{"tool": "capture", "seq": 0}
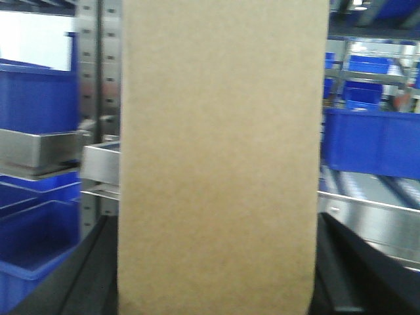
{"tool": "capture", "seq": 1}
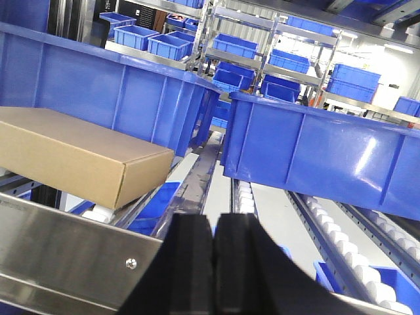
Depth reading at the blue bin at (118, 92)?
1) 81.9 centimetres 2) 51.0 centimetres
2
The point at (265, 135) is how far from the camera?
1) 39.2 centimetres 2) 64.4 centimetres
2
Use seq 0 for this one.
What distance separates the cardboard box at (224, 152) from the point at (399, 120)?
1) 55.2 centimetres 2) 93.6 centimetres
2
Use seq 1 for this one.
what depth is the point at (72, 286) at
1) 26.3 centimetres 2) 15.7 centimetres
1
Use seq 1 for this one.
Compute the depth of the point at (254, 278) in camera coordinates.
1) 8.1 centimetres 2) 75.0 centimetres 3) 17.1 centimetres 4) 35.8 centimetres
1
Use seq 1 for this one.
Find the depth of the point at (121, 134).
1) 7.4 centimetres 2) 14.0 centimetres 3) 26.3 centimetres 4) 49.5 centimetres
4
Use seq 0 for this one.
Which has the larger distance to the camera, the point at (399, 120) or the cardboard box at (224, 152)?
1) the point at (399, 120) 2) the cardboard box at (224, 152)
1
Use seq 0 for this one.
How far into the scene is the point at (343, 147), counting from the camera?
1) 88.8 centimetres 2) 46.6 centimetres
1
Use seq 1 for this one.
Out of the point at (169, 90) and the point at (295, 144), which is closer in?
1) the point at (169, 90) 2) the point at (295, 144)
1
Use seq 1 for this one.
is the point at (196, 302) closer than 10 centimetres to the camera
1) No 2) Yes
2
